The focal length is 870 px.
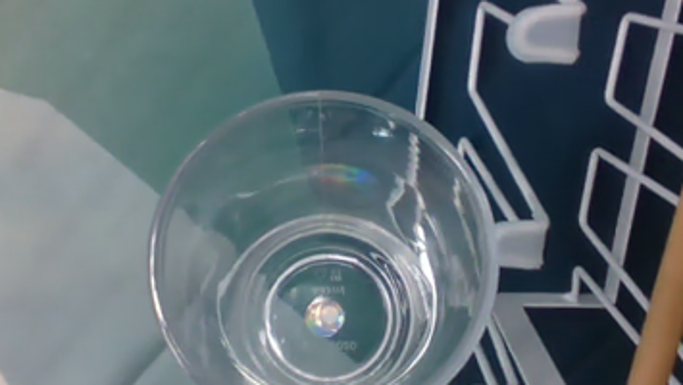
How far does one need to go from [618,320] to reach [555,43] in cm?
28.8

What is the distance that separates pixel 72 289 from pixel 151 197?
0.239ft

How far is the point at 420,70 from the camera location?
45.9cm

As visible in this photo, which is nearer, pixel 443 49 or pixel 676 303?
pixel 676 303

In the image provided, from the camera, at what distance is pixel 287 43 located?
446 millimetres

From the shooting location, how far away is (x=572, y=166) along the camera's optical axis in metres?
0.490

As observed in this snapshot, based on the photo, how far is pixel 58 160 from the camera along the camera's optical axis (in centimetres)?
45.8

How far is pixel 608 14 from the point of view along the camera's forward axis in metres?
0.457

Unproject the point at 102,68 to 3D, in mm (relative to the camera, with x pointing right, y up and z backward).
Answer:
(-120, 62, -441)

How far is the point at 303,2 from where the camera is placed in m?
0.438

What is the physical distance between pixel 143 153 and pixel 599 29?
0.817 ft

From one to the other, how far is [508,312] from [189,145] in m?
0.209

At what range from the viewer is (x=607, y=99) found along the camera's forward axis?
1.558 ft

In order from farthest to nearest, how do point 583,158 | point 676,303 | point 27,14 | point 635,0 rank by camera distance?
point 583,158 → point 635,0 → point 27,14 → point 676,303

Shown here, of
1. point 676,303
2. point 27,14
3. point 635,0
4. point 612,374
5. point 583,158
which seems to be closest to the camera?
point 676,303

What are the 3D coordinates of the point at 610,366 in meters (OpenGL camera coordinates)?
(0.172, -0.111, -0.553)

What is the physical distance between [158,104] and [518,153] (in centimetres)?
19.7

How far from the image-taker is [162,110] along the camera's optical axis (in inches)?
17.84

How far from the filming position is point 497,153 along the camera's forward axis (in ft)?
1.580

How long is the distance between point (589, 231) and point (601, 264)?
0.027 metres

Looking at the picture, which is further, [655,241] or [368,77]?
[655,241]

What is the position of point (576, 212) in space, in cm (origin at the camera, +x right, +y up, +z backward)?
(13.6, -1.2, -50.2)

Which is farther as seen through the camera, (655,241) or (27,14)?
(655,241)
